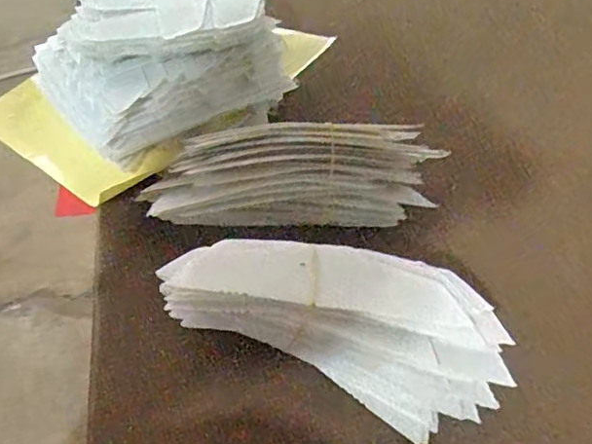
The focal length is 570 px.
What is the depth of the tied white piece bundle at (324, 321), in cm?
39.2
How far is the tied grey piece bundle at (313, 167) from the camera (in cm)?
48.0
